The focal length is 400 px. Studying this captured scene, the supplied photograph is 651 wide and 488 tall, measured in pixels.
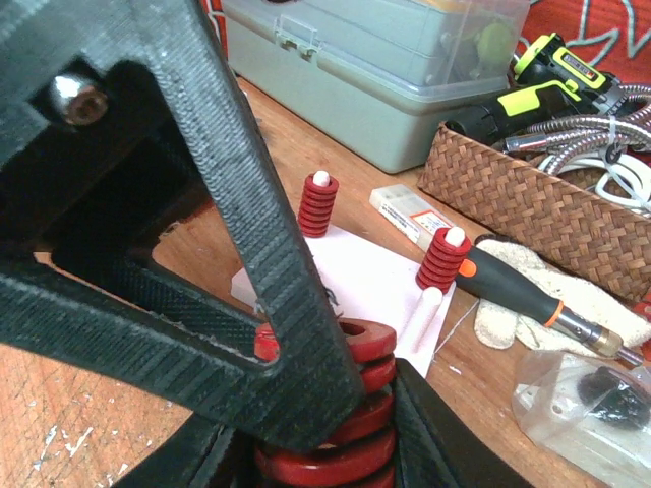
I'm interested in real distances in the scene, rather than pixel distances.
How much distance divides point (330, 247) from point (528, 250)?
22.3cm

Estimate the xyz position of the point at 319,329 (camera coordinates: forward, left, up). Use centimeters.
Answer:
(6.0, 0.0, -1.3)

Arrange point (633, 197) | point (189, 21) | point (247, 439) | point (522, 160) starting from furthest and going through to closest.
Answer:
point (522, 160) → point (633, 197) → point (247, 439) → point (189, 21)

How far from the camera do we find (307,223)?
1.163 feet

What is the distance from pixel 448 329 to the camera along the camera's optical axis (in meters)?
0.326

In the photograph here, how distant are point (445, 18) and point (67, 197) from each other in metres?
0.430

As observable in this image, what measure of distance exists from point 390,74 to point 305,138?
5.96 inches

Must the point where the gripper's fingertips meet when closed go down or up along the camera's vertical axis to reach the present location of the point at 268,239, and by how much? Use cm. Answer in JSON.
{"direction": "up", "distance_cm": 3.3}

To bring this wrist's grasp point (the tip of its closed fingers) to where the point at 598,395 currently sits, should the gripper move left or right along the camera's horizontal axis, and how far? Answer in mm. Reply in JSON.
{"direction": "right", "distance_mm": 168}

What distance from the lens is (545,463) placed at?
25.3cm

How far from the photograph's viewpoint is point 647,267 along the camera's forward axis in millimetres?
357

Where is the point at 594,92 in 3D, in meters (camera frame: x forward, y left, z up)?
(0.450, -0.314, 0.173)

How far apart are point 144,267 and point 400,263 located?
27.9 cm

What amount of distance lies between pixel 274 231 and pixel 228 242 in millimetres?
310

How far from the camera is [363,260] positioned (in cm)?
35.2

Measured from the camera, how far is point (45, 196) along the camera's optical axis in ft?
0.191

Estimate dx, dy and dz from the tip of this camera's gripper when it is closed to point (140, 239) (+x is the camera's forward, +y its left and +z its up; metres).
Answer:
(0.009, 0.049, 0.034)

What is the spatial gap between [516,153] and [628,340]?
0.687 feet

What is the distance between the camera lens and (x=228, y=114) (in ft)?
0.181

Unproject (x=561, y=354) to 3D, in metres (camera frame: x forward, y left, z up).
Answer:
(0.282, -0.173, -0.081)

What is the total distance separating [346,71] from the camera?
0.480 metres

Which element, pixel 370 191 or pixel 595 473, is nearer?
pixel 595 473

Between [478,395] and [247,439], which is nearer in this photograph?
[247,439]

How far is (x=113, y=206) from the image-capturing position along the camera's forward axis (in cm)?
10.3

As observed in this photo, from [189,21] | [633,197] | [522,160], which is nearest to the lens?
[189,21]

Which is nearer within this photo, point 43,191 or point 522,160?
point 43,191

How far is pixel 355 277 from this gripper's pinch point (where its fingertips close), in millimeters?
240
